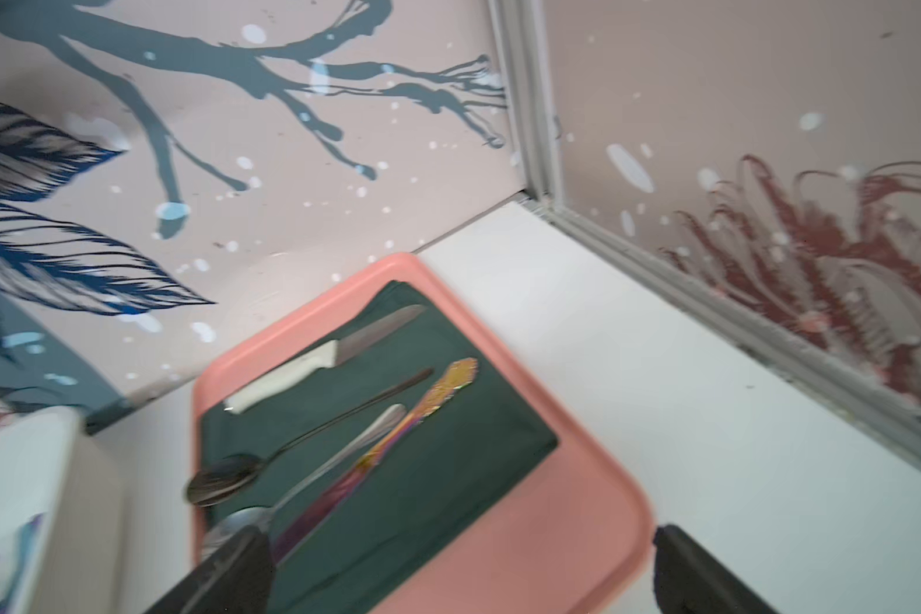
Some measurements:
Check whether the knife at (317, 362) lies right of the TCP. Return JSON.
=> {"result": false}
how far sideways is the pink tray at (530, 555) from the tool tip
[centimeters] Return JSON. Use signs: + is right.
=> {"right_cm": 4.3}
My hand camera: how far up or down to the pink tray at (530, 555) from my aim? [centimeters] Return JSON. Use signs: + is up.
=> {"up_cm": -13.1}
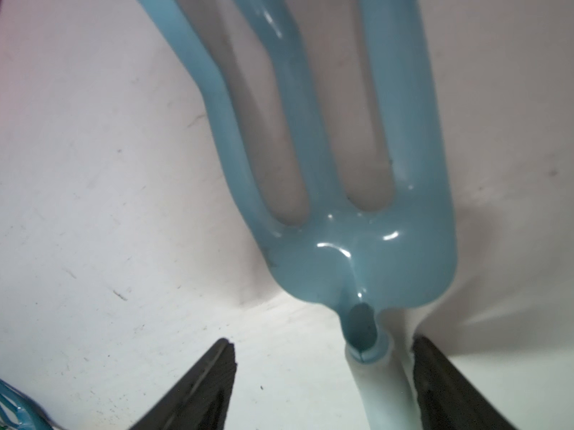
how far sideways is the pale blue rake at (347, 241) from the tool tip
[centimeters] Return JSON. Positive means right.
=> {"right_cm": 0.8}
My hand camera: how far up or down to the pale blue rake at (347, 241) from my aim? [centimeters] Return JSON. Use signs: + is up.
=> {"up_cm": 4.6}
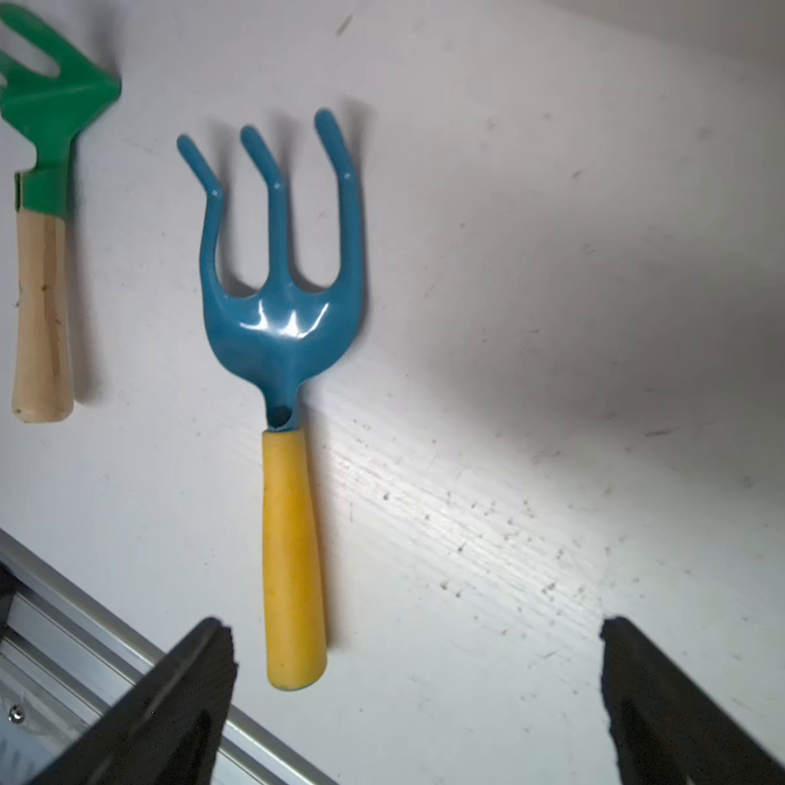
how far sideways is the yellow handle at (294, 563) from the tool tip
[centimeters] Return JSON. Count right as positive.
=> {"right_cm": -4.9}
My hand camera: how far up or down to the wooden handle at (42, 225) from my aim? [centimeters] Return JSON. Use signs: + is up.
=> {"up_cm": 6.1}
